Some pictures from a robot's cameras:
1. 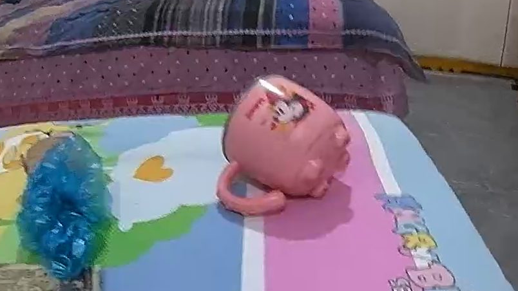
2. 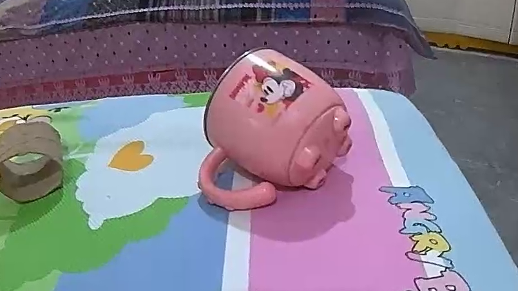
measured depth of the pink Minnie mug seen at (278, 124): 22 centimetres
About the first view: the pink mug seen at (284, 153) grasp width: 9 centimetres
